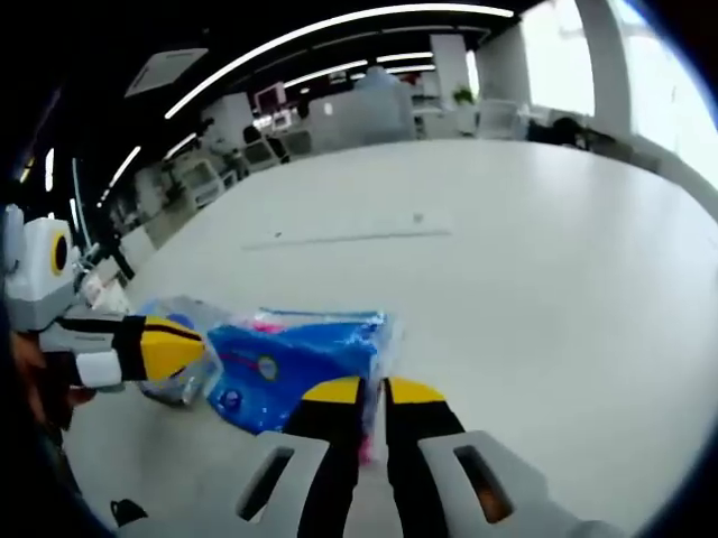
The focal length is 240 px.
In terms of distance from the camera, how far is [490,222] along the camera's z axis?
25.5 cm

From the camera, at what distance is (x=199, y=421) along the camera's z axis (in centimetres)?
12.6

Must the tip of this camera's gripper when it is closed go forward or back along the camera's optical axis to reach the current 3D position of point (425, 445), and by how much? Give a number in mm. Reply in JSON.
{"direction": "back", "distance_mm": 73}

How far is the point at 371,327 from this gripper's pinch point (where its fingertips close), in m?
0.029

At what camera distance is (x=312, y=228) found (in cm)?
32.5

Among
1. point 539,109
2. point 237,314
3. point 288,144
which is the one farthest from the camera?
point 539,109

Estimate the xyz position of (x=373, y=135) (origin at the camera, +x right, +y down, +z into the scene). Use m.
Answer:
(0.013, -0.551, 0.834)

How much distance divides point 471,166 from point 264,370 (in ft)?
1.604

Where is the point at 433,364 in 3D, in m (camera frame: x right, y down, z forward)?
(0.042, 0.060, 0.144)

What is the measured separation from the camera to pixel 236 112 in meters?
3.768

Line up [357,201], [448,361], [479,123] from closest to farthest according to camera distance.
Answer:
1. [448,361]
2. [357,201]
3. [479,123]

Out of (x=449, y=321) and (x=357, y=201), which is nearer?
(x=449, y=321)

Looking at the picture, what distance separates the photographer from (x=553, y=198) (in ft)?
0.909

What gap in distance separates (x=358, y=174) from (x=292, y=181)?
0.205 metres

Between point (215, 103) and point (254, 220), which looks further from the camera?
point (215, 103)

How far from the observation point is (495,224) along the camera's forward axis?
25.0cm

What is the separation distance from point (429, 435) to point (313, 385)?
8.6cm

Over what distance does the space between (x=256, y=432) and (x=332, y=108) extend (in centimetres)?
105.8

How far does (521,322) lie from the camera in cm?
15.0

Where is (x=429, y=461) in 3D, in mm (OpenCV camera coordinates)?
(16, 50, 47)

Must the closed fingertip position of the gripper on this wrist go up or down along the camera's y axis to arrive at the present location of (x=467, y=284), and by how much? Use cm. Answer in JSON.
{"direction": "up", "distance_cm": 4.6}

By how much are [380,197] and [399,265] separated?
17.3 cm

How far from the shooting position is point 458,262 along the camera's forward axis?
213mm

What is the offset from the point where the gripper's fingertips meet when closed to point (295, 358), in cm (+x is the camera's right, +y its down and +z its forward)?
(-5.6, -0.4, 0.6)

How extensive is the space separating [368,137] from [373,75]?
1576 millimetres

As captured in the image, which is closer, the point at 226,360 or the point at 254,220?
the point at 226,360

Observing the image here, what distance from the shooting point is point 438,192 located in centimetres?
34.3
